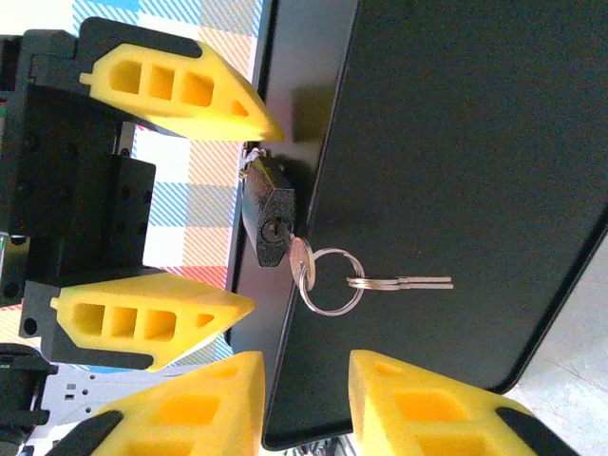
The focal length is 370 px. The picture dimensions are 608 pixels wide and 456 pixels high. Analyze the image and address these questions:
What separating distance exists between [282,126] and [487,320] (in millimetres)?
140

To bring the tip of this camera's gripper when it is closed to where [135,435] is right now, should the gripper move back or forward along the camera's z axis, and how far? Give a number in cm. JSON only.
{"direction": "back", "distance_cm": 3.5}

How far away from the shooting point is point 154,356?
126 millimetres

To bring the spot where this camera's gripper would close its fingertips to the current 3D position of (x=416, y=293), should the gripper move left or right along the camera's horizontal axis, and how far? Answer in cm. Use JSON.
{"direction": "right", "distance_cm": 4.8}

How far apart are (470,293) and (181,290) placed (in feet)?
0.419

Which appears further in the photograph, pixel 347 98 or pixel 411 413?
pixel 347 98

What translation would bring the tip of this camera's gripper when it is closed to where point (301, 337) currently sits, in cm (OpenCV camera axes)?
(-0.1, 0.7, 5.0)

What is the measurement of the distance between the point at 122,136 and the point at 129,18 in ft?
1.669

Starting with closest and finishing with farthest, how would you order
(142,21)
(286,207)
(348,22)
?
(348,22) → (286,207) → (142,21)

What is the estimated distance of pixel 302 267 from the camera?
0.118 metres

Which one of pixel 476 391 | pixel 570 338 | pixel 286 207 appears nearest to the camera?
pixel 476 391

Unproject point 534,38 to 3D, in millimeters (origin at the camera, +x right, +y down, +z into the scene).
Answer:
(79, -64, 124)

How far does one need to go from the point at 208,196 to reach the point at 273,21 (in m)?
0.585

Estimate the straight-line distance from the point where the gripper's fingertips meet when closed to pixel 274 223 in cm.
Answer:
4.9

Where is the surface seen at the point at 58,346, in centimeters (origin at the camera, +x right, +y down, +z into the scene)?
(-8.1, 3.9, 12.4)

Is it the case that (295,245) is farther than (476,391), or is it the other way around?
(295,245)

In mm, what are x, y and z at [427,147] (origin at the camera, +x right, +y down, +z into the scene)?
(44, -28, 127)

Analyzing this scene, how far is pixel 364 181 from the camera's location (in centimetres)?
12.4

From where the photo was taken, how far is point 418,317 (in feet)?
0.540

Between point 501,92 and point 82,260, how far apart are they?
17.2 cm

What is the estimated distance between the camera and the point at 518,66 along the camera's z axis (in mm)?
126

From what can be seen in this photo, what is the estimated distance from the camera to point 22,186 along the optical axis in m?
0.124

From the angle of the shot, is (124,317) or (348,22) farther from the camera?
(124,317)

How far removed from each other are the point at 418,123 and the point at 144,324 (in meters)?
0.113

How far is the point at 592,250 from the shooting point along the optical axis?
0.653 ft

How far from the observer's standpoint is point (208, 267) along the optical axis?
0.772m

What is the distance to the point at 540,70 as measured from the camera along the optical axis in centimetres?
13.1
